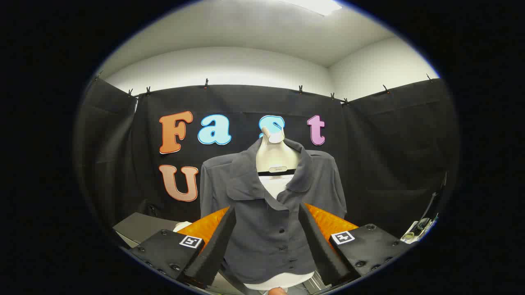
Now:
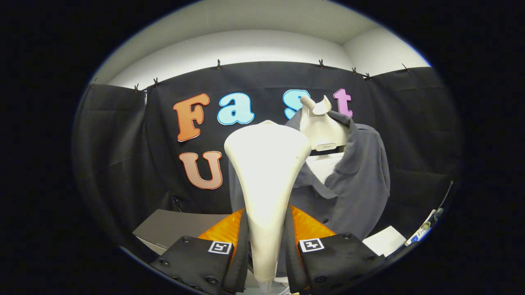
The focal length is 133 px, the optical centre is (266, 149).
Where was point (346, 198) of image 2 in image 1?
[299, 212]
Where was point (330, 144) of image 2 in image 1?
[281, 167]
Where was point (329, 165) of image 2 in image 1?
[281, 184]
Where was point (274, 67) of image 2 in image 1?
[255, 92]
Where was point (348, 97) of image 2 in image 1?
[322, 124]
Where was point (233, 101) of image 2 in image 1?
[213, 122]
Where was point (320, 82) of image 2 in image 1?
[297, 109]
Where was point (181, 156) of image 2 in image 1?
[161, 167]
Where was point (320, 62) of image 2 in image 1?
[299, 88]
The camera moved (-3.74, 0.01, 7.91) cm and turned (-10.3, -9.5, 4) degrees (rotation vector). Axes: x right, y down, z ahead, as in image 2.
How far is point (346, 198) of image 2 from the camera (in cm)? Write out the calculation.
In image 1: (299, 212)
Lens distortion: too large to triangulate
Depth ≈ 25.8 cm
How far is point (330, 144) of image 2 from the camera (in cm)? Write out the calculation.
In image 1: (281, 167)
Lens distortion: too large to triangulate
Depth ≈ 27.3 cm
